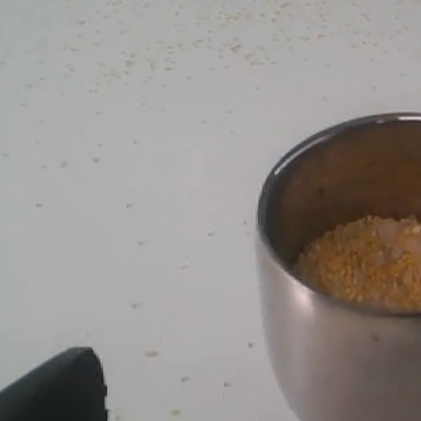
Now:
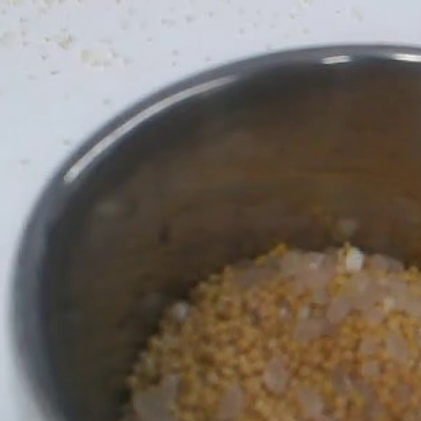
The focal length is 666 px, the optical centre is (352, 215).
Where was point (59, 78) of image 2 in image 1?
[229, 71]
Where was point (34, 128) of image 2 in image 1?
[211, 102]
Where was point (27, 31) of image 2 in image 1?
[212, 39]
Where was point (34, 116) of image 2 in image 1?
[211, 94]
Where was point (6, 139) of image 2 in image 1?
[193, 107]
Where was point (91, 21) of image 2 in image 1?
[254, 34]
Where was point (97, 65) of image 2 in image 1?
[254, 65]
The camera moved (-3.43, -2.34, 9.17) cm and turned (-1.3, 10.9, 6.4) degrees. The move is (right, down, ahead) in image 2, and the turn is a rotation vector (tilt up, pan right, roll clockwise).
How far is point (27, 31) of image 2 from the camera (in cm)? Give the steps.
In image 1: (212, 39)
Lens distortion: too large to triangulate
Depth by eye ≈ 25.2 cm
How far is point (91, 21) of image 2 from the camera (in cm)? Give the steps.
In image 1: (254, 34)
Lens distortion: small
Corrected for the turn = (254, 34) rotated by (1.3, -10.9, -6.4) degrees = (96, 28)
Parallax in y = 28 - 21 = 7 px, too small to triangulate
Depth by eye ≈ 25.8 cm
